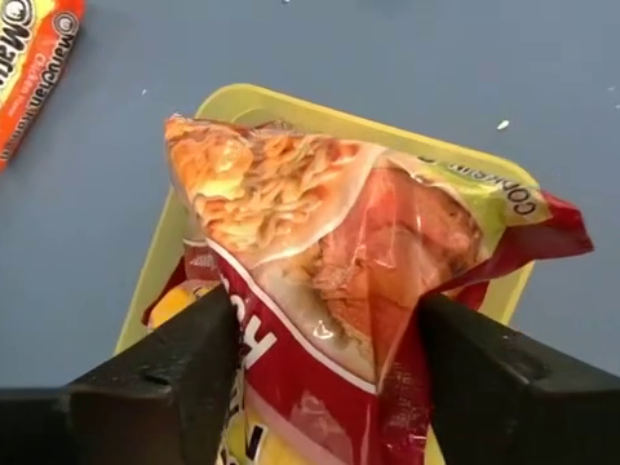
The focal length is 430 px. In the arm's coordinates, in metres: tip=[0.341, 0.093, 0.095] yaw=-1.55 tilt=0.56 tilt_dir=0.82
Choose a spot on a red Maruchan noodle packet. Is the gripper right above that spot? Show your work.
Red Maruchan noodle packet: pixel (330, 258)
Spot straight below the gripper: (330, 303)
Error right in the image ≈ 0.009 m
Error up in the image ≈ 0.013 m
Image right, in the arm's axes = (cos(yaw), sin(yaw)) = (cos(-1.55), sin(-1.55)) = (0.021, -1.000)
Image up, in the arm's axes = (-sin(yaw), cos(yaw)) = (1.000, 0.021)
Move = error right × image right + error up × image up = 0.009 × (0.021, -1.000) + 0.013 × (1.000, 0.021) = (0.013, -0.009) m
Goal = tip + move = (0.341, 0.093) + (0.013, -0.009) = (0.354, 0.084) m
Length of the move = √(0.013² + (-0.009)²) = 0.016 m
Lined up (within 0.02 m)? 0.016 < 0.02, so yes
